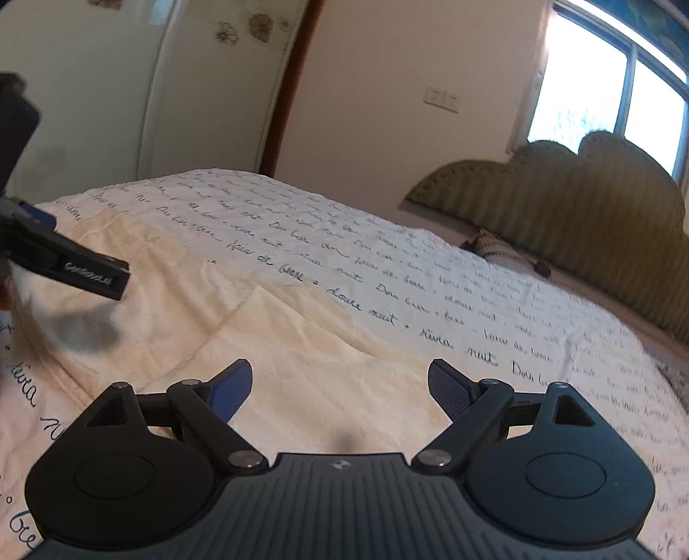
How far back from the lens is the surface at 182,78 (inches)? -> 33.1 inches or so.
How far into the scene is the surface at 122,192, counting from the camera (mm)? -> Roughly 450 millimetres.
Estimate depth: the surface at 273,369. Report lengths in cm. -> The camera is 22.9 centimetres from the surface at 273,369.
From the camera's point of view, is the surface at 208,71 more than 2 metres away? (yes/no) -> No.
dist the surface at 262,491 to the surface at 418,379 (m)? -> Just about 0.231 metres.
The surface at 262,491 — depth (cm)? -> Close to 4.7 centimetres.
